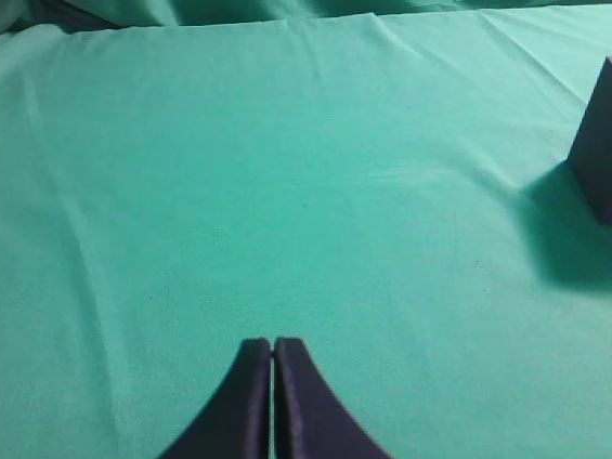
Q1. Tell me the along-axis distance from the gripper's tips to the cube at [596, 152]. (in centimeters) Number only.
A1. 25

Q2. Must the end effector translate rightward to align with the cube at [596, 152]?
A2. Yes.

